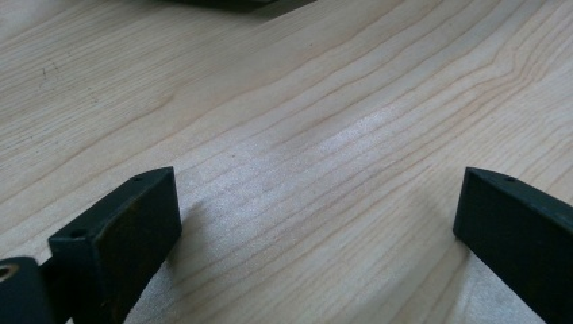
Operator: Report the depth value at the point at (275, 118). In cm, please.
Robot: 12.6 cm.
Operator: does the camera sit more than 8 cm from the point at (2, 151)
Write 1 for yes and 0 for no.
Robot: 1
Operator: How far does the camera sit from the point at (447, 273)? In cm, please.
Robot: 9.9 cm.
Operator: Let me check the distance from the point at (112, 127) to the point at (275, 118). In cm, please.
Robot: 6.9 cm.
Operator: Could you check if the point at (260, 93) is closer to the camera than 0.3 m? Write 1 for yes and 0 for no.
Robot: 1
